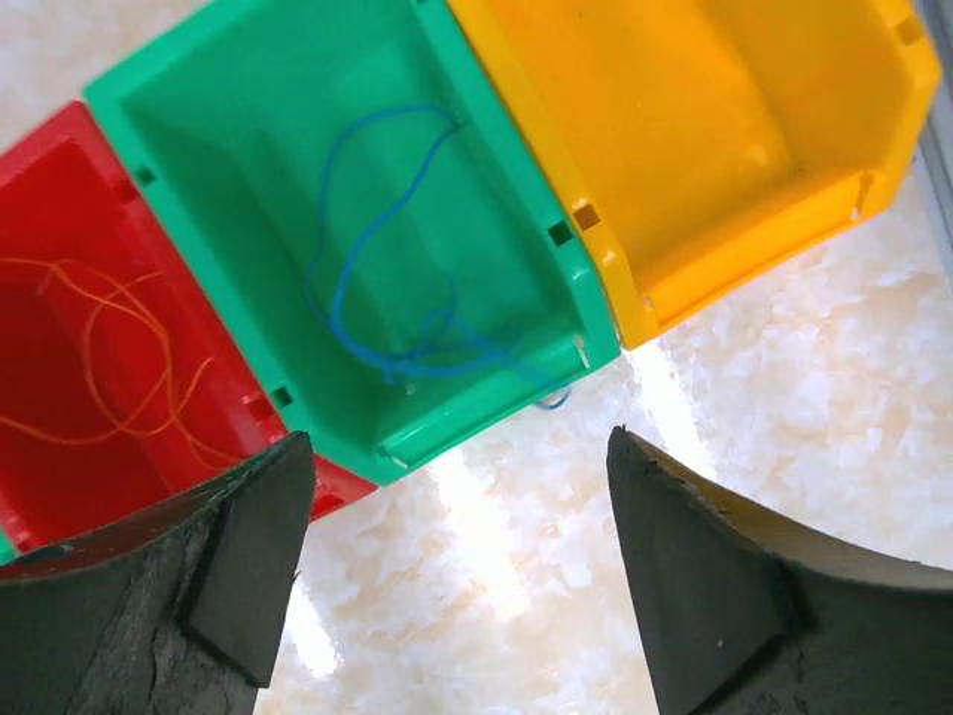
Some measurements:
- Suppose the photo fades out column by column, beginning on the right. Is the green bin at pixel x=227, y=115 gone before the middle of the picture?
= no
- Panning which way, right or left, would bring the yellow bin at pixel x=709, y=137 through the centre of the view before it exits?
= right
